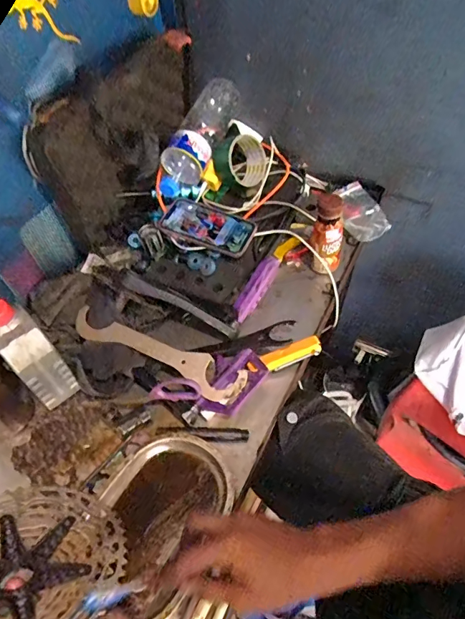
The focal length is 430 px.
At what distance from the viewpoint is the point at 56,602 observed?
40.9 centimetres

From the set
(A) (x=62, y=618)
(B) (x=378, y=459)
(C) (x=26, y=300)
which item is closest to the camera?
(A) (x=62, y=618)

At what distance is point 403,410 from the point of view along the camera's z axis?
98.3 cm

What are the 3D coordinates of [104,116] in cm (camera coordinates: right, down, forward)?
(-18.1, -27.4, 62.4)

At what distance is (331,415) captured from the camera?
1.922ft

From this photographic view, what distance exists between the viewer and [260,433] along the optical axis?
0.599 m

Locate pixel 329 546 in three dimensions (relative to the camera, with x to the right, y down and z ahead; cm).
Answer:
(9.2, 22.3, 39.5)

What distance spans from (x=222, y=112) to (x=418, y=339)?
77.6 cm

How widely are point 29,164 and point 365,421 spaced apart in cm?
124.5

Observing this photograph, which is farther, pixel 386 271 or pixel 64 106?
pixel 386 271

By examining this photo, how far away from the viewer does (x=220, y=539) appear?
0.403 meters

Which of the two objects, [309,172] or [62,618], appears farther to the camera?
[309,172]

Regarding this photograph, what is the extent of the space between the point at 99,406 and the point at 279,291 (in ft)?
1.113

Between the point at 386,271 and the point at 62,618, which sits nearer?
the point at 62,618

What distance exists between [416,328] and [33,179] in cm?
96.4

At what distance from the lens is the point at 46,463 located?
585 mm

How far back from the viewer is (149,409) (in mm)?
622

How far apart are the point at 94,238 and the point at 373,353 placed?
0.872m

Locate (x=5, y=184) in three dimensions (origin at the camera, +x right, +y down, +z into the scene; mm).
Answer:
(-290, -160, 572)

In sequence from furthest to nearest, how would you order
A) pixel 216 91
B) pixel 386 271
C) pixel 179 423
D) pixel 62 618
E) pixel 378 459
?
pixel 386 271 > pixel 216 91 > pixel 179 423 > pixel 378 459 > pixel 62 618

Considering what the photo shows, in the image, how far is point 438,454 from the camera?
3.195 ft

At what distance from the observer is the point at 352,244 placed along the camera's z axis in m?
0.790

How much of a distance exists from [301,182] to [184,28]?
0.348 m
